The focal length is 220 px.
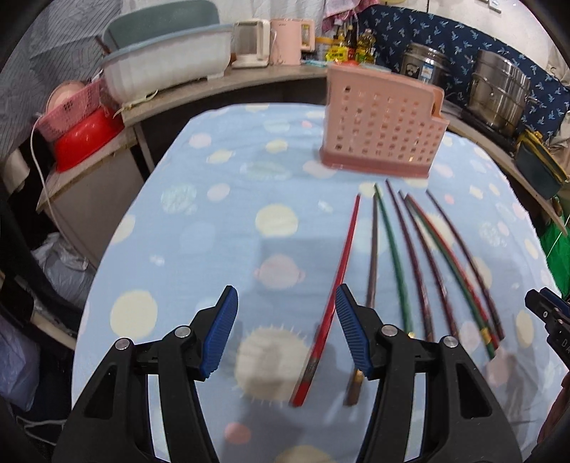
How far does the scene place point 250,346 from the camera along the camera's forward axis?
154mm

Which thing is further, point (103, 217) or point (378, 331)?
point (103, 217)

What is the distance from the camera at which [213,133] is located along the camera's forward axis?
37.3 centimetres

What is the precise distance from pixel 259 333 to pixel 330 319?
2.34 inches

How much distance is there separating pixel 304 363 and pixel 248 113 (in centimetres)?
44.1

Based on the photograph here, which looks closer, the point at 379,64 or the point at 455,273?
the point at 455,273

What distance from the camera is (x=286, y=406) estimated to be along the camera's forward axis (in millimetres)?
123

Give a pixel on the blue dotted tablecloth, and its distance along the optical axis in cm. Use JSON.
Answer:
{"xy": [221, 228], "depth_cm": 23.2}

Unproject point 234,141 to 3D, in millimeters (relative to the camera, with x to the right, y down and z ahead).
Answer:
(-87, -155, 349)

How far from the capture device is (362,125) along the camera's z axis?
0.822 ft

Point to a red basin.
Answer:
(84,137)

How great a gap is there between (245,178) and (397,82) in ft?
0.78

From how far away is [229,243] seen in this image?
0.22 m

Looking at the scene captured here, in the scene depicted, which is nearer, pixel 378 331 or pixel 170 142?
pixel 378 331

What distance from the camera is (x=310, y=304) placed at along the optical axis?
0.18m

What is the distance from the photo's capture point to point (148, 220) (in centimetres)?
23.7

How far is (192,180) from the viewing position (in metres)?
0.29

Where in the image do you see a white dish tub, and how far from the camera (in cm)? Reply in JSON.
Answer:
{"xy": [167, 68], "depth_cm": 40.9}

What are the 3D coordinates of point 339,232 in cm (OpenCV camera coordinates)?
(5.8, 0.1, 23.0)

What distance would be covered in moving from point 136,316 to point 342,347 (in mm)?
187

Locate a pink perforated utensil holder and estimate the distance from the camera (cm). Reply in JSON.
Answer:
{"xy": [383, 126], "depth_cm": 24.9}
